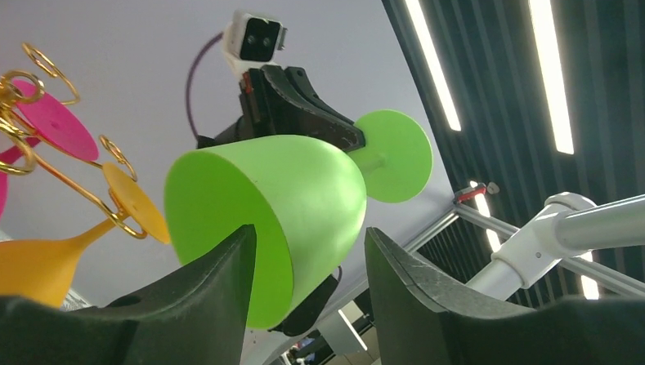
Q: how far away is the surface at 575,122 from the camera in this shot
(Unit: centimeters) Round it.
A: 217 cm
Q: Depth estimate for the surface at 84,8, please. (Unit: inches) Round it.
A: 26 in
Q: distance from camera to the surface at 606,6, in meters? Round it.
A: 1.64 m
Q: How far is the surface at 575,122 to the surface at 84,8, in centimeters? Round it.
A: 252 cm
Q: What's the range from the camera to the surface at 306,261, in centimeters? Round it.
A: 14 cm
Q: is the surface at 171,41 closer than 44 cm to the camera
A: nope
